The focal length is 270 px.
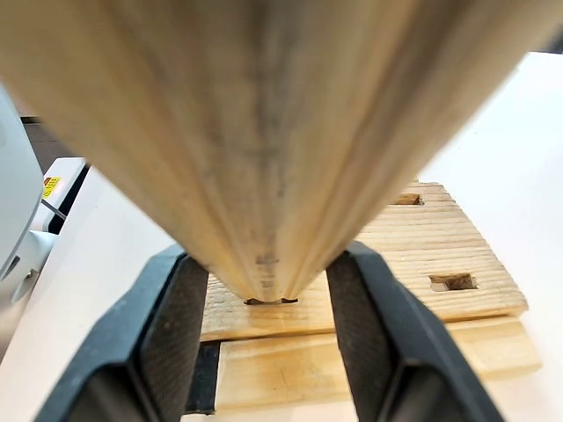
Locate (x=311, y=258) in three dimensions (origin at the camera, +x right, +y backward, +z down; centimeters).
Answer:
(1.0, -7.4, 0.9)

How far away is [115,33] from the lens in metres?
0.034

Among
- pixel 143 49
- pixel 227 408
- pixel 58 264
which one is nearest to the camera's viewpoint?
pixel 143 49

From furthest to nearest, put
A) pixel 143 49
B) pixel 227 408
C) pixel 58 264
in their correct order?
pixel 58 264
pixel 227 408
pixel 143 49

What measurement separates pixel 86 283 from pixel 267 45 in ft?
0.776

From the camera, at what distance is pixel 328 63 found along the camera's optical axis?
38 millimetres

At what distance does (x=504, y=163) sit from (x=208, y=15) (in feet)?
1.397

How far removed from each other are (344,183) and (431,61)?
0.075 ft

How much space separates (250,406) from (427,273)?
0.464 feet

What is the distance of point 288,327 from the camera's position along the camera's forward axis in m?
0.153

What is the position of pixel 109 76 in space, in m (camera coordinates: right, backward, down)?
(-0.024, -0.038, -0.021)

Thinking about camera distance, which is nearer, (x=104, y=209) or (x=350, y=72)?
(x=350, y=72)

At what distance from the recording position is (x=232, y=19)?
0.107 ft

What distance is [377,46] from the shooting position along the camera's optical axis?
0.115ft

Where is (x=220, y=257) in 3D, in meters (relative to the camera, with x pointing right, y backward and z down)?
(-0.015, -0.071, 0.008)

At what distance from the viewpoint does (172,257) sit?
2.95 inches

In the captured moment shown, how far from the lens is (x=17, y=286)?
198 mm

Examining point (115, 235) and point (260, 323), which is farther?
point (115, 235)

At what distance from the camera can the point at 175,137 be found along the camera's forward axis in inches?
1.76

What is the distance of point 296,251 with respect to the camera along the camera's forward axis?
7.0 cm

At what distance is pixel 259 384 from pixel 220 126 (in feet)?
0.468

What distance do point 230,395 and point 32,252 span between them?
197 millimetres

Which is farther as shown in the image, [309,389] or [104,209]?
[104,209]
